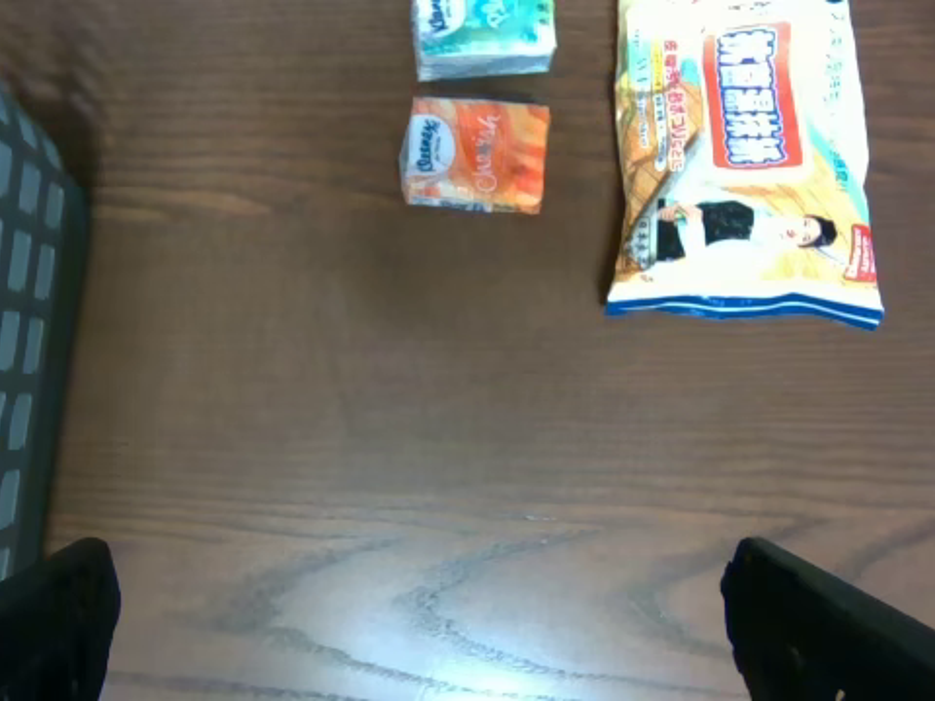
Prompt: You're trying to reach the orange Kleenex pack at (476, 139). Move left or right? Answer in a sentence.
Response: To bring the tool in line with the orange Kleenex pack at (476, 139), nudge it right.

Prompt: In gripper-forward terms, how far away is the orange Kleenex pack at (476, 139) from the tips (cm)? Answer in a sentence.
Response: The remaining forward travel before the fingers are even with the orange Kleenex pack at (476, 139) is 27.0 cm.

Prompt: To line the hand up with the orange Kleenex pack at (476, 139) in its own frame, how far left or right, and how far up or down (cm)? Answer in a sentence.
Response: To center the orange Kleenex pack at (476, 139) on the tool axis, the gripper moves 3.2 cm to the right and 2.7 cm up.

